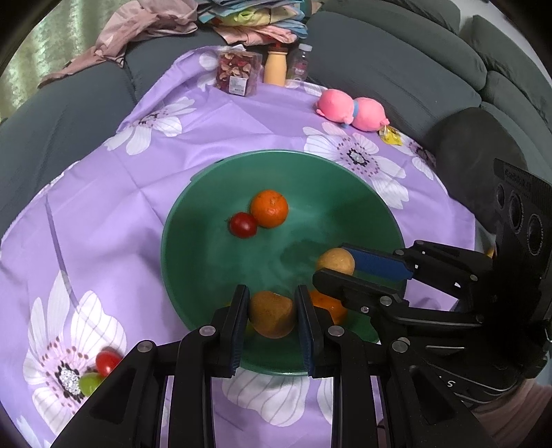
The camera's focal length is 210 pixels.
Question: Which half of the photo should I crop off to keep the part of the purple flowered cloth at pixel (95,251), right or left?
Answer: right

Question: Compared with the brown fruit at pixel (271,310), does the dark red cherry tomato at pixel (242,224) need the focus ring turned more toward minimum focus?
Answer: no

